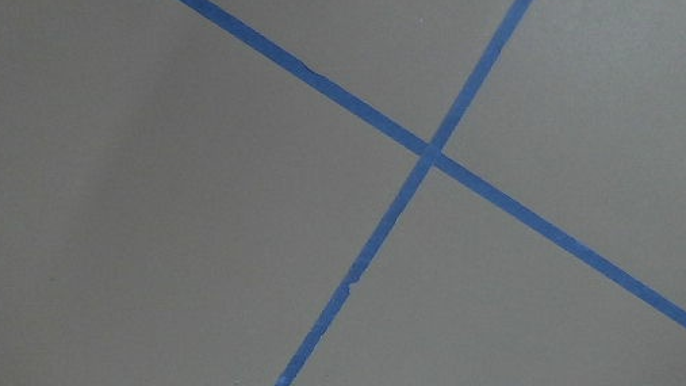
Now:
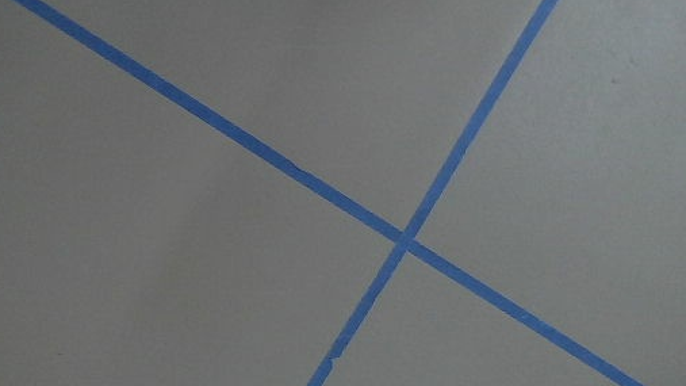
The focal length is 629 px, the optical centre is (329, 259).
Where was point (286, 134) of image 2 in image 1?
[297, 31]
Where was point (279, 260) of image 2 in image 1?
[291, 176]
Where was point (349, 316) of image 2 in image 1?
[368, 237]
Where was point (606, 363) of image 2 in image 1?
[642, 285]
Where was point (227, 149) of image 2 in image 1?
[231, 49]
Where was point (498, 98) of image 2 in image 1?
out of view
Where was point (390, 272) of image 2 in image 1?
[413, 189]
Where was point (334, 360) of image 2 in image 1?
[352, 285]
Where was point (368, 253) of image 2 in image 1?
[390, 167]
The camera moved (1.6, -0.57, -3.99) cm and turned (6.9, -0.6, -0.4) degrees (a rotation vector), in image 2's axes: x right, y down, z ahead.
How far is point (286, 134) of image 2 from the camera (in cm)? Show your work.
Match in image 1: (297, 31)
Lens distortion: small
Corrected for the turn = (297, 31) rotated by (-6.9, 0.6, 0.4) degrees = (306, 113)
Parallax in y = 113 - 134 = -21 px
Pixels from centre = 113 - 259 = -146 px
Depth = (focal length * move down - pixels from centre * move ahead) / parallax = (629 * (-0.57) - (-146) * (-3.99)) / (-21) = (-358.53 - 582.54) / (-21) = -941.07 / (-21) = 44.8 cm
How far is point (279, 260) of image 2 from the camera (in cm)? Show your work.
Match in image 1: (291, 176)
Lens distortion: small
Corrected for the turn = (291, 176) rotated by (-6.9, 0.6, 0.4) degrees = (298, 252)
Parallax in x = 298 - 279 = 19 px
Pixels from centre = 298 - 329 = -31 px
Depth = (focal length * move right - pixels from centre * move ahead) / parallax = (629 * 1.6 - (-31) * (-3.99)) / 19 = (1006.4 - 123.69) / 19 = 882.71 / 19 = 46.5 cm
